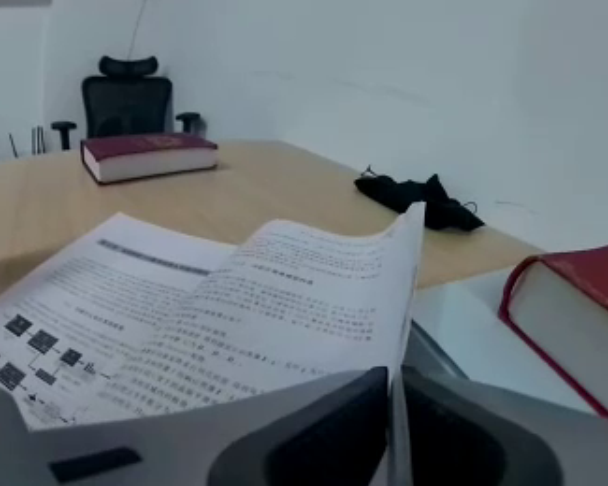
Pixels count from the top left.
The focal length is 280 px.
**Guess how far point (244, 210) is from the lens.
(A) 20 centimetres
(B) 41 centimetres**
(B) 41 centimetres

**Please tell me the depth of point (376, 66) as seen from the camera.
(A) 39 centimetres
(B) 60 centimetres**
(B) 60 centimetres

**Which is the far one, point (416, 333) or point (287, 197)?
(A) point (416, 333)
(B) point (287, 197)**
(B) point (287, 197)

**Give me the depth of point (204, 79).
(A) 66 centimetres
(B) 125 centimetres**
(B) 125 centimetres

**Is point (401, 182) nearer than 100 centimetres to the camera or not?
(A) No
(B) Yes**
(B) Yes

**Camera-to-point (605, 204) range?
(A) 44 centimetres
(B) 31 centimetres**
(B) 31 centimetres

